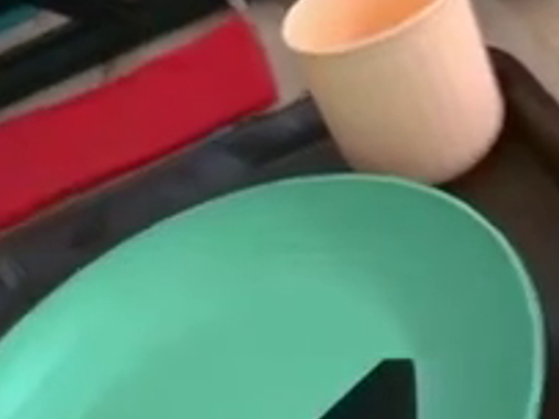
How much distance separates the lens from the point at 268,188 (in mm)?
415

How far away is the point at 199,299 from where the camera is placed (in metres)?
0.423

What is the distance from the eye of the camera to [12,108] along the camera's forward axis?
30.09 inches

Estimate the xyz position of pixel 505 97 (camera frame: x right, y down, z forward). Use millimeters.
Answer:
(114, -56, 437)

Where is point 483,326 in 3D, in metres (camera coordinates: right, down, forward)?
(0.073, 0.042, 0.312)

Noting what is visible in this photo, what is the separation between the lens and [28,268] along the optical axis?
52.9 centimetres

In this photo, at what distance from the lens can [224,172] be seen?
51.2 cm

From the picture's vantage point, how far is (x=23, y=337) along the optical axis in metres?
0.412

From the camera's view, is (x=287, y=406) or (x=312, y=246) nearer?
(x=287, y=406)

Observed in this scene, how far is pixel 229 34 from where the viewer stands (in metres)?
0.665

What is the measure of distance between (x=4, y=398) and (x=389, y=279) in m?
0.173

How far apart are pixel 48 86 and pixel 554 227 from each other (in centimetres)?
50.6

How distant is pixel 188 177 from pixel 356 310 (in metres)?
0.175

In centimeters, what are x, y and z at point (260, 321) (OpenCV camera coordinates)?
(-0.7, 5.0, 40.1)

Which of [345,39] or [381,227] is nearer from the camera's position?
[381,227]

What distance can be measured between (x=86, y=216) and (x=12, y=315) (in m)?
0.069

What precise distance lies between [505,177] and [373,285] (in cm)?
8.7

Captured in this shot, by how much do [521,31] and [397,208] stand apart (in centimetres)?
19.7

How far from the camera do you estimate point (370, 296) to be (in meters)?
0.374

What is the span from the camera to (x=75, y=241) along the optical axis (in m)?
0.528

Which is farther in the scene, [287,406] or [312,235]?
[312,235]
